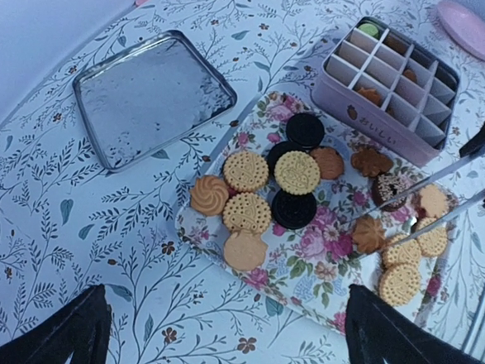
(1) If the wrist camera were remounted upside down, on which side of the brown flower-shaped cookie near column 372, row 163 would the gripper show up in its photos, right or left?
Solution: Right
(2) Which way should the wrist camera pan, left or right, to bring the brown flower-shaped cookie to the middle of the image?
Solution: Right
